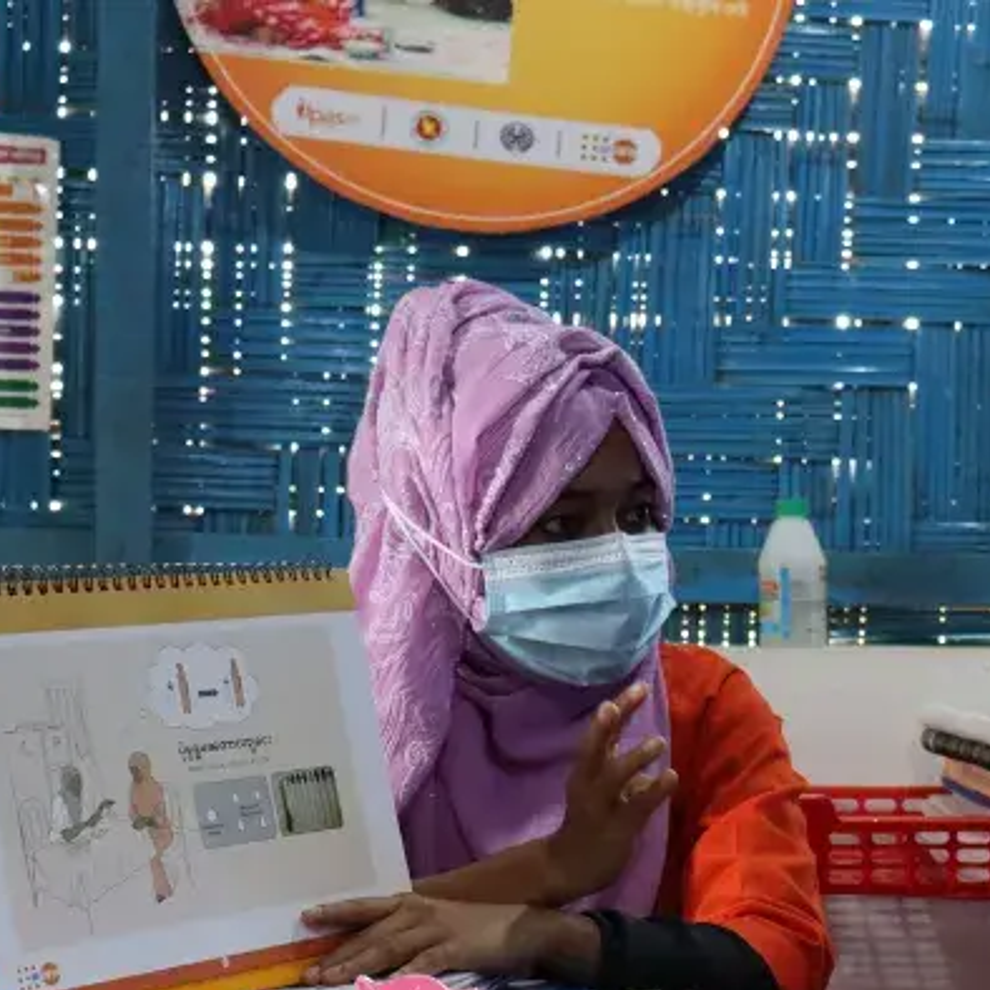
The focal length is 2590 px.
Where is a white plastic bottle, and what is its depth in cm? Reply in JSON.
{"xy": [792, 581], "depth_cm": 229.0}
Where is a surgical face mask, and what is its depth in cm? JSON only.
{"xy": [579, 606], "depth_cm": 175.8}
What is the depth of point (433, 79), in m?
2.239
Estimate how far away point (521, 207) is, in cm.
225.8
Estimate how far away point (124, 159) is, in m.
2.210
